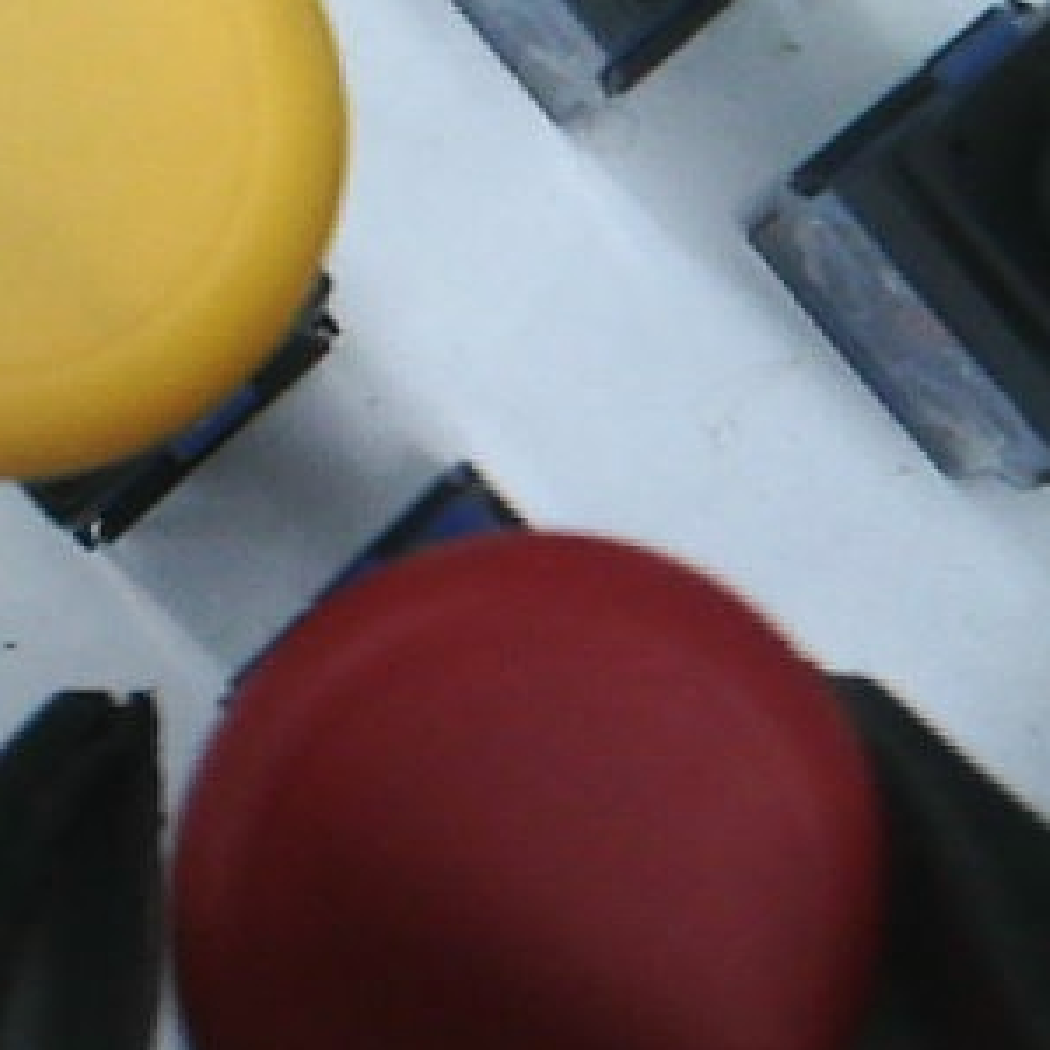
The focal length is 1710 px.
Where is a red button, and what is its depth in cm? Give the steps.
Location: (526, 880)
Edge pixels: (176, 894), (876, 894)
Apparent size = 876 - 176 = 700 px
Real size: about 3.8 cm
Distance from the camera = focal length * real size / apparent size = 1710 * 3.8 / 700 = 9.3 cm
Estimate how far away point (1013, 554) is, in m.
0.175
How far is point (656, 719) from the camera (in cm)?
9.4
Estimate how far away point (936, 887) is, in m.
0.094
